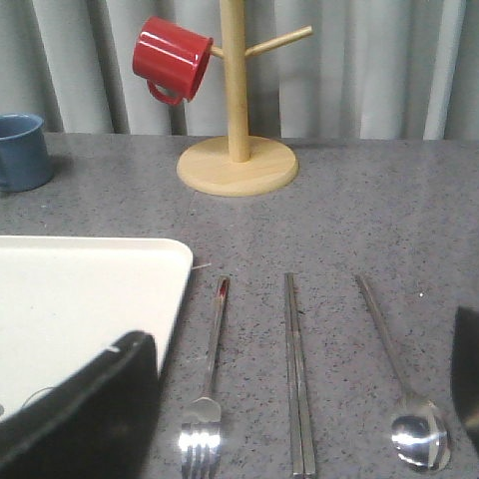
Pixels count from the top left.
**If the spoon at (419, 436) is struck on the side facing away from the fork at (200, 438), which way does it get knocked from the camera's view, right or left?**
Left

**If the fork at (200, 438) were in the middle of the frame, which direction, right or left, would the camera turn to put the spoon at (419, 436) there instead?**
Right

